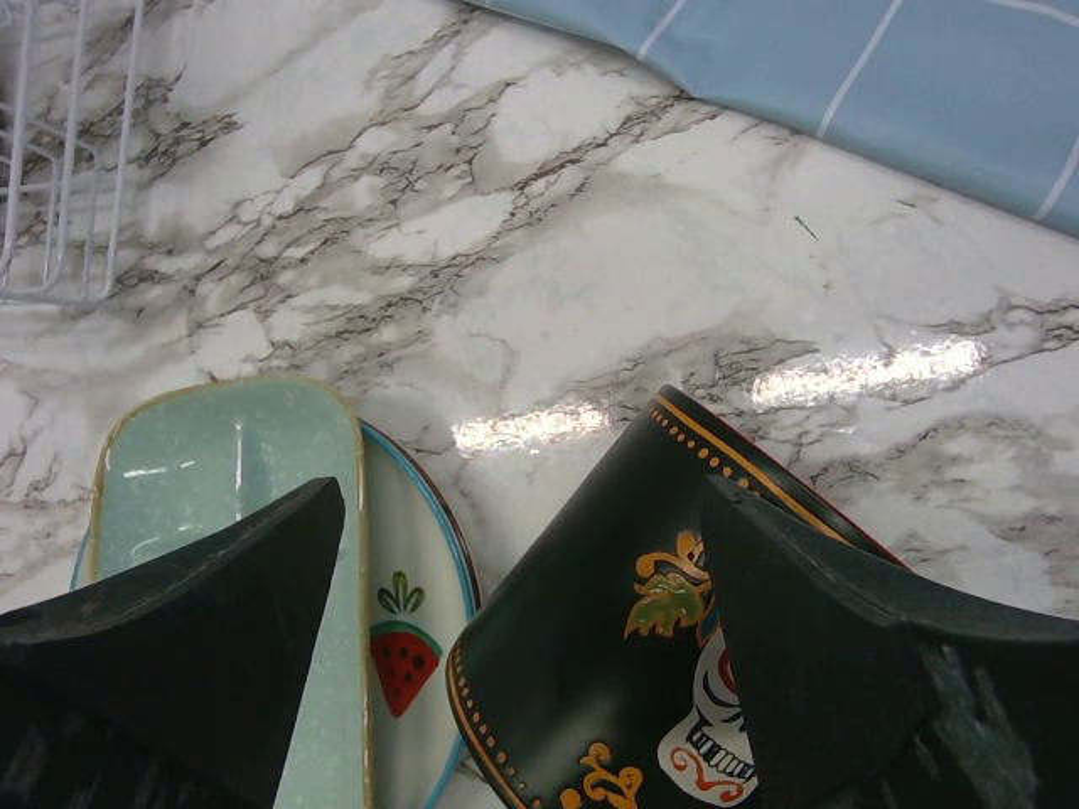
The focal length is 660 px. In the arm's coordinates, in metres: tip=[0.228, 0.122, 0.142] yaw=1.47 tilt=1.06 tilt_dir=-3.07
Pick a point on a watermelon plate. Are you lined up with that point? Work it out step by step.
Watermelon plate: pixel (405, 592)
Where the gripper would land if it went straight down: (572, 499)
Gap right in the picture: about -0.089 m
Gap up in the picture: about -0.036 m
Picture right, in the arm's axes = (cos(yaw), sin(yaw)) = (cos(1.47), sin(1.47)) = (0.101, 0.995)
Picture up, in the arm's axes = (-sin(yaw), cos(yaw)) = (-0.995, 0.101)
Move = gap right * picture right + gap up * picture up = -0.089 * (0.101, 0.995) + (-0.036) * (-0.995, 0.101) = (0.027, -0.092) m
Target = tip + move = (0.228, 0.122) + (0.027, -0.092) = (0.255, 0.030) m
Length of the move = sqrt(0.027^2 + (-0.092)^2) = 0.096 m
Lined up (within 0.02 m)? 0.096 >= 0.02, so no
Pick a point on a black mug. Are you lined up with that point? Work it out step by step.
Black mug: pixel (592, 708)
Where the gripper would land if it went straight down: (572, 499)
Gap right in the picture: about 0.009 m
Gap up in the picture: about -0.053 m
Picture right, in the arm's axes = (cos(yaw), sin(yaw)) = (cos(1.47), sin(1.47)) = (0.101, 0.995)
Picture up, in the arm's axes = (-sin(yaw), cos(yaw)) = (-0.995, 0.101)
Move = gap right * picture right + gap up * picture up = 0.009 * (0.101, 0.995) + (-0.053) * (-0.995, 0.101) = (0.054, 0.004) m
Target = tip + move = (0.228, 0.122) + (0.054, 0.004) = (0.282, 0.126) m
Length of the move = sqrt(0.054^2 + 0.004^2) = 0.054 m
Lined up (within 0.02 m)? 0.054 >= 0.02, so no
